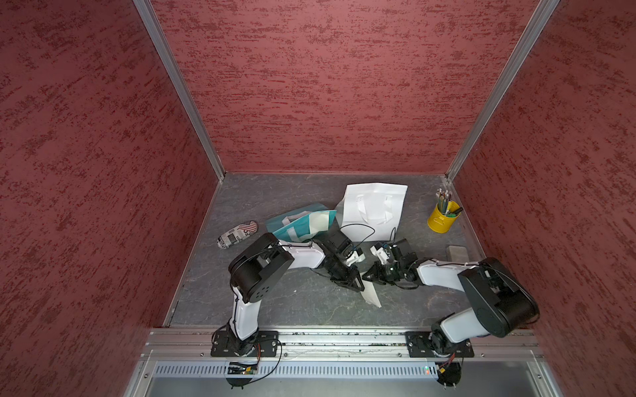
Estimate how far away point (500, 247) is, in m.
0.93
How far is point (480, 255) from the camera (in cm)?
100.6
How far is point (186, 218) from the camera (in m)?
0.97
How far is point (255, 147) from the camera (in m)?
1.14
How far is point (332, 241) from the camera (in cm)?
77.7
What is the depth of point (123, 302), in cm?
67.1
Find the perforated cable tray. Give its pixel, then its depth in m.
(160, 370), 0.715 m
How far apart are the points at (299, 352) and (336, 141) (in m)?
0.83
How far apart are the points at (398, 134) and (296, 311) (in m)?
0.84
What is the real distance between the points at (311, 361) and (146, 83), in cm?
100.4
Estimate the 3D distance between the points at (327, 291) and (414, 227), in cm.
46.7
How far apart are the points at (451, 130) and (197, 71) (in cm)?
105.6
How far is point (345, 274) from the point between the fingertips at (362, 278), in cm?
12.5
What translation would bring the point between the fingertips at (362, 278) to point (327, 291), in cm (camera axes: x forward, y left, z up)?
-2.3, 13.1, -4.0
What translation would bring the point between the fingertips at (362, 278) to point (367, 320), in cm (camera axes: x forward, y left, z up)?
-8.4, -0.4, -11.4
